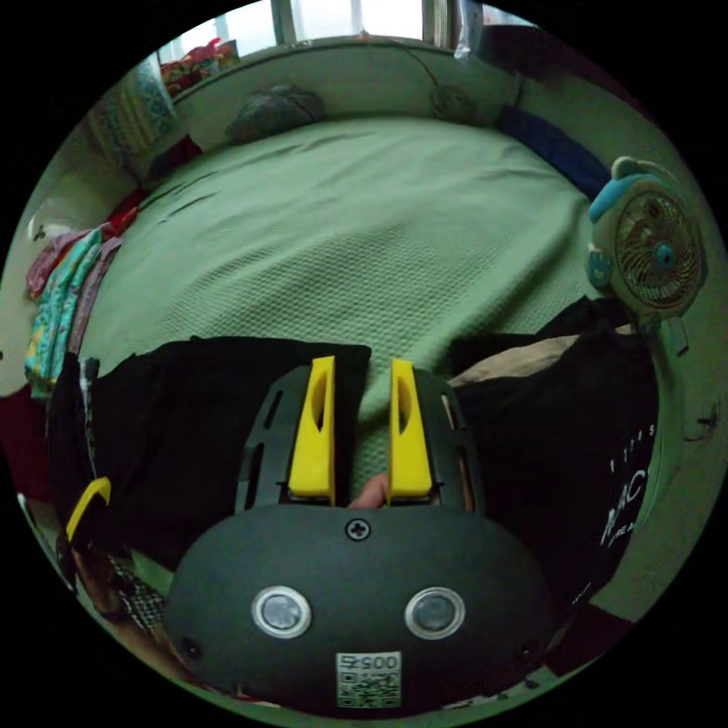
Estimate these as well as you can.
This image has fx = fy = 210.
Operator: Using depth, how far is the spot at 202,229 from the spot at 214,271? Answer in cm. Roughly is fine.
Robot: 19 cm
Operator: Which one is closer up, the spot at 210,447 or the spot at 214,271?
Robot: The spot at 210,447
Operator: Let me know the depth of the spot at 430,271. Answer in cm. Roughly is fine.
Robot: 25 cm
Operator: the depth at the spot at 438,191? Answer in cm. Roughly is fine.
Robot: 31 cm
Operator: Out of the spot at 202,229 and the spot at 524,406, which is closer in?
Robot: The spot at 524,406
Operator: please estimate depth for the spot at 334,271
Answer in cm. Roughly is fine.
Robot: 26 cm
Operator: Next, the distance between the spot at 334,271 and the spot at 438,191. Answer in cm. Roughly is fine.
Robot: 28 cm
